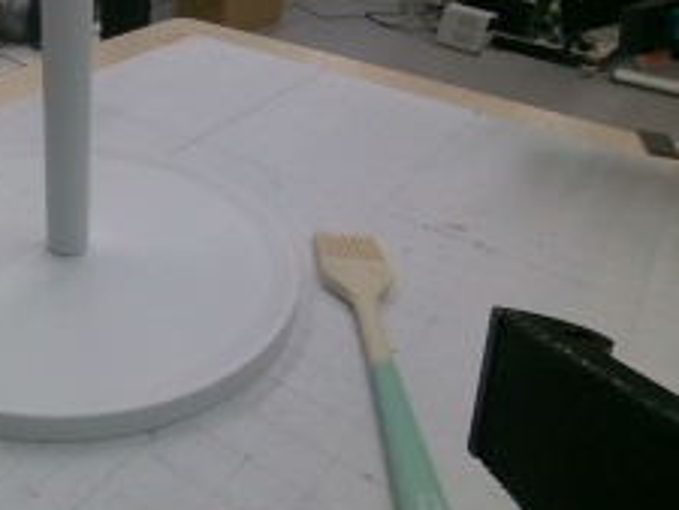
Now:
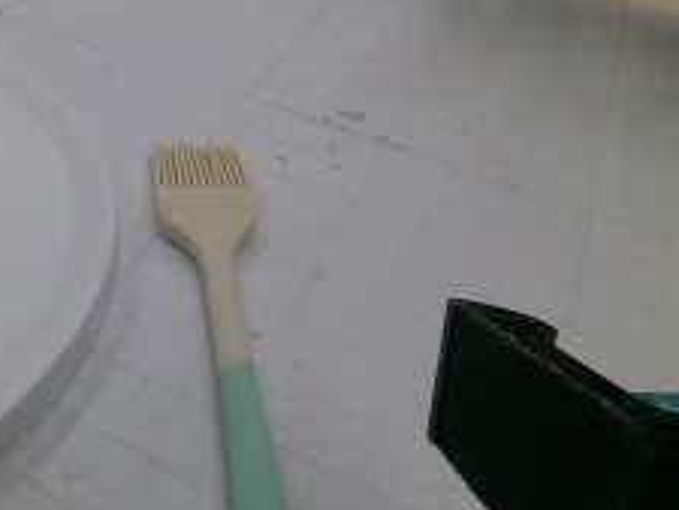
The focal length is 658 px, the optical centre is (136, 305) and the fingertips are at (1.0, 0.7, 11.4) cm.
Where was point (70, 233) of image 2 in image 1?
[268, 277]
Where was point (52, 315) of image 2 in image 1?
[261, 321]
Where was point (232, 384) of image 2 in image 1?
[380, 374]
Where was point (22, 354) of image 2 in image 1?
[240, 343]
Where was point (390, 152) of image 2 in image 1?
[486, 252]
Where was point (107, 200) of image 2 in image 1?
[291, 259]
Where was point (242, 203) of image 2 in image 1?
[381, 271]
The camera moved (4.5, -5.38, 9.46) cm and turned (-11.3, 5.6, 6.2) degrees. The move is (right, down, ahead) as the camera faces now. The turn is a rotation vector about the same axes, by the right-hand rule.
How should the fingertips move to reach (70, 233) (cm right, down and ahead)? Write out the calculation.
Match in image 1: (268, 277)
Lens distortion: small
Without the rotation = (268, 277) rotated by (11.3, -5.6, -6.2) degrees = (194, 135)
Shift in x = 194 - 70 = 124 px
Pixels from centre = 194 - 136 = 58 px
Depth = (focal length · move right - pixels from centre · move ahead) / shift = (658 · 4.5 - 58 · 9.46) / 124 = (2961 - 548.68) / 124 = 2412.32 / 124 = 19.5 cm
Right of the camera = (x - centre x) · depth / focal length = (70 - 136) · 19.5 / 658 = -2.0 cm
Down from the camera = (y - centre y) · depth / focal length = (233 - 305) · 19.5 / 658 = -2.1 cm
From the fingertips = (right, down, depth) - fingertips = (-2.0, -2.1, 19.5) - (1.0, 0.7, 11.4) = (-3.0, -2.8, 8.1) cm
Between the fingers? no
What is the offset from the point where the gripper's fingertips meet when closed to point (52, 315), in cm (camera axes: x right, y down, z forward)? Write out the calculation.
Match in image 1: (261, 321)
Lens distortion: small
Without the rotation = (261, 321) rotated by (11.3, -5.6, -6.2) degrees = (191, 181)
Shift in x = 191 - 52 = 139 px
Pixels from centre = 191 - 136 = 55 px
Depth = (focal length · move right - pixels from centre · move ahead) / shift = (658 · 4.5 - 55 · 9.46) / 139 = (2961 - 520.3) / 139 = 2440.7 / 139 = 17.6 cm
Right of the camera = (x - centre x) · depth / focal length = (52 - 136) · 17.6 / 658 = -2.2 cm
Down from the camera = (y - centre y) · depth / focal length = (315 - 305) · 17.6 / 658 = 0.3 cm
From the fingertips = (right, down, depth) - fingertips = (-2.2, 0.3, 17.6) - (1.0, 0.7, 11.4) = (-3.2, -0.4, 6.2) cm
Between the fingers? no
